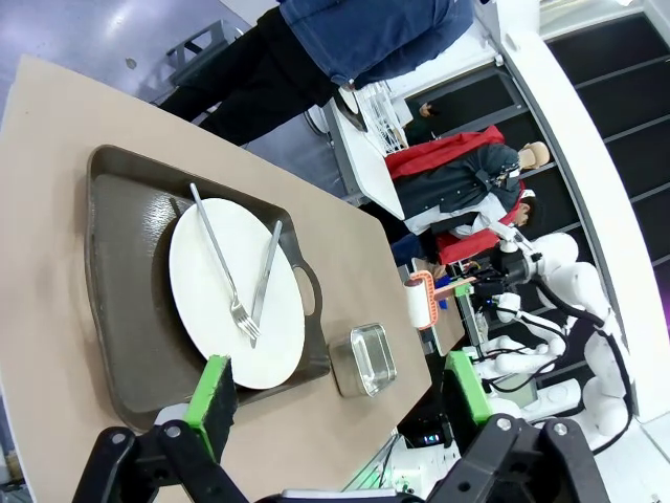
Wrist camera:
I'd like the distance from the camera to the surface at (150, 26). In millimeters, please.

about 1644 mm

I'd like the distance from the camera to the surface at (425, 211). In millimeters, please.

about 2072 mm

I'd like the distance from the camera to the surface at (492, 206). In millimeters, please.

about 1949 mm

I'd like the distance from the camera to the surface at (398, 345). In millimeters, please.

about 1013 mm

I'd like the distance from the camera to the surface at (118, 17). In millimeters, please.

about 1427 mm

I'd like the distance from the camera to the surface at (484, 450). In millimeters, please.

about 96 mm

